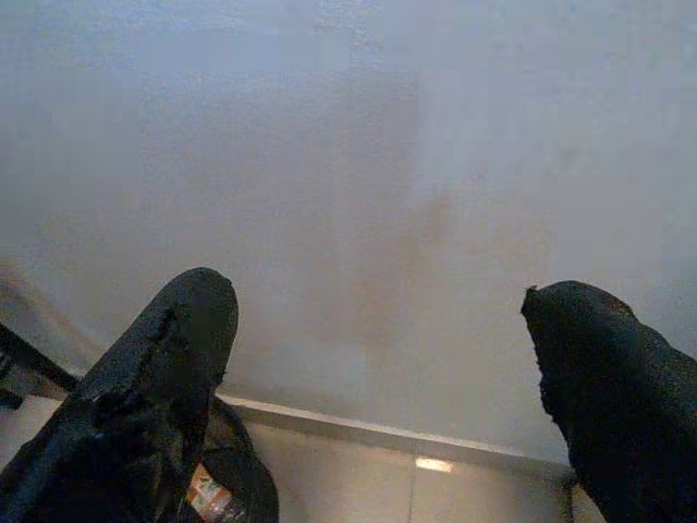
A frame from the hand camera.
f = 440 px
Question: Quick one: depth of the spot at pixel (529,235)? A rough figure will do. Spell it out.
Answer: Twelve inches

Question: I need to know which of the spot at pixel (304,252) and the spot at pixel (594,50) is farther from the camera.
Answer: The spot at pixel (304,252)

Question: Which of the two, the spot at pixel (266,186) or the spot at pixel (215,63), is further from the camera?
Answer: The spot at pixel (266,186)

Question: Estimate the real-world distance between the spot at pixel (529,235) and the spot at pixel (215,63). A rough figure will do. Spell it out.
Answer: Nine inches

Question: Distance of the spot at pixel (145,394) from camera < 1 inch? True or false?
Answer: False

Question: Report the point-to-point distance between the spot at pixel (304,252) and the spot at pixel (145,394). A rough figure will do. Spell it out.
Answer: Twelve inches

Question: How far is the spot at pixel (594,50) to the spot at pixel (147,368)? A rough figure will do. Spell it out.
Answer: Nine inches

